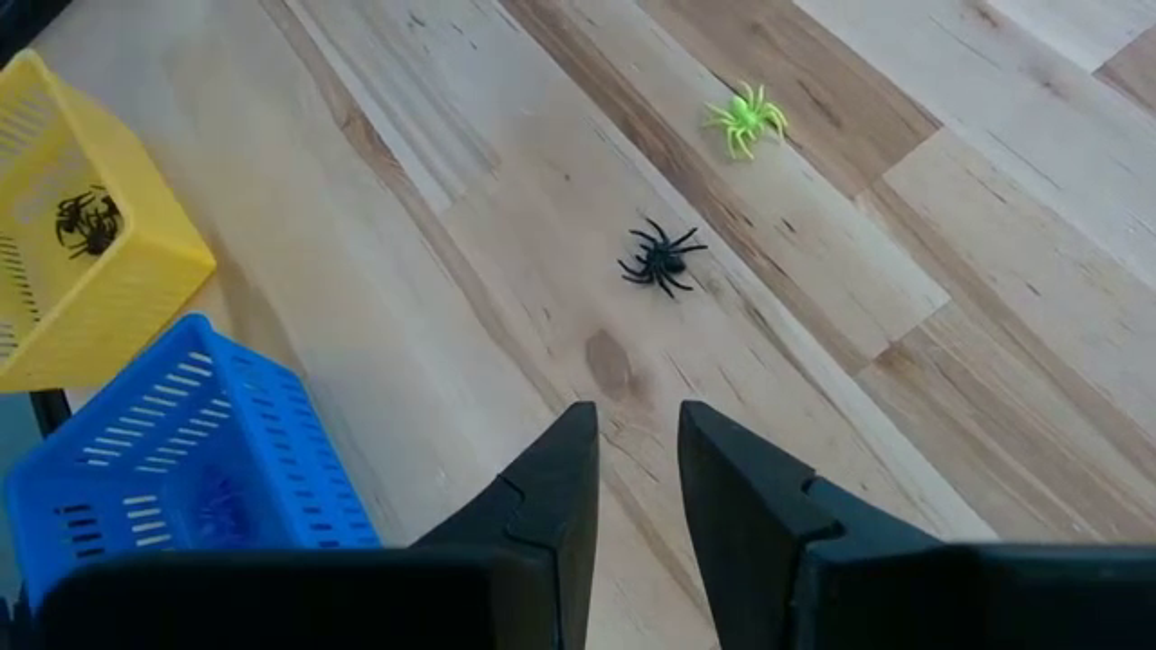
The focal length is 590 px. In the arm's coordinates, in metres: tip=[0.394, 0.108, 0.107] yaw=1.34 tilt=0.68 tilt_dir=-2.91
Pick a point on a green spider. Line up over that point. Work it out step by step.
Green spider: pixel (752, 114)
Spot straight below the gripper: (725, 447)
Gap right in the image ≈ 0.018 m
Gap up in the image ≈ 0.130 m
Image right, in the arm's axes = (cos(yaw), sin(yaw)) = (cos(1.34), sin(1.34)) = (0.229, 0.973)
Image up, in the arm's axes = (-sin(yaw), cos(yaw)) = (-0.973, 0.229)
Move = gap right × image right + gap up × image up = 0.018 × (0.229, 0.973) + 0.130 × (-0.973, 0.229) = (-0.122, 0.047) m
Target = tip + move = (0.394, 0.108) + (-0.122, 0.047) = (0.272, 0.155) m
Distance to move = √((-0.122)² + 0.047²) = 0.131 m
Lined up before the move (within 0.02 m)? 0.131 ≥ 0.02, so no
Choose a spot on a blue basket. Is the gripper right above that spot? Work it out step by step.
Blue basket: pixel (190, 463)
Spot straight below the gripper: (725, 447)
Gap right in the image ≈ -0.248 m
Gap up in the image ≈ -0.007 m
Image right, in the arm's axes = (cos(yaw), sin(yaw)) = (cos(1.34), sin(1.34)) = (0.229, 0.973)
Image up, in the arm's axes = (-sin(yaw), cos(yaw)) = (-0.973, 0.229)
Move = gap right × image right + gap up × image up = -0.248 × (0.229, 0.973) + (-0.007) × (-0.973, 0.229) = (-0.050, -0.243) m
Target = tip + move = (0.394, 0.108) + (-0.050, -0.243) = (0.344, -0.135) m
Distance to move = √((-0.050)² + (-0.243)²) = 0.248 m
Lined up (within 0.02 m)? 0.248 ≥ 0.02, so no
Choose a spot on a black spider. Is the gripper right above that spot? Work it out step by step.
Black spider: pixel (663, 264)
Spot straight below the gripper: (725, 447)
Gap right in the image ≈ -0.020 m
Gap up in the image ≈ 0.071 m
Image right, in the arm's axes = (cos(yaw), sin(yaw)) = (cos(1.34), sin(1.34)) = (0.229, 0.973)
Image up, in the arm's axes = (-sin(yaw), cos(yaw)) = (-0.973, 0.229)
Move = gap right × image right + gap up × image up = -0.020 × (0.229, 0.973) + 0.071 × (-0.973, 0.229) = (-0.074, -0.003) m
Target = tip + move = (0.394, 0.108) + (-0.074, -0.003) = (0.320, 0.105) m
Distance to move = √((-0.074)² + (-0.003)²) = 0.074 m
Lined up (within 0.02 m)? 0.074 ≥ 0.02, so no
